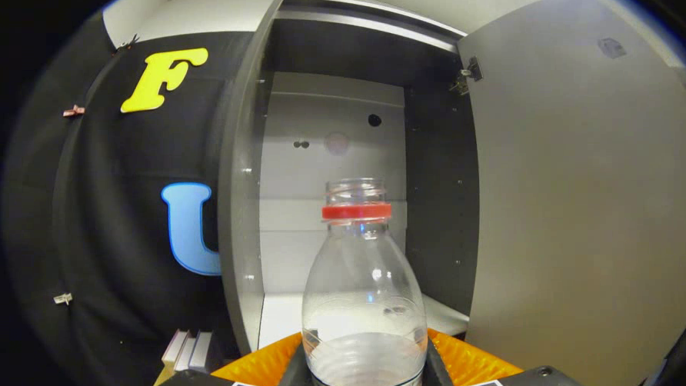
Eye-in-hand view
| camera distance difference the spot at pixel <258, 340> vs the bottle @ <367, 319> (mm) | 200 |
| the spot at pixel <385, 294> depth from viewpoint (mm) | 87 |
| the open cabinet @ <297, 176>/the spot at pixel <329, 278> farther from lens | open cabinet @ <297, 176> |
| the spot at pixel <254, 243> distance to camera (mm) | 418 |
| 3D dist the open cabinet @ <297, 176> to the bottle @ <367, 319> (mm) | 491 |
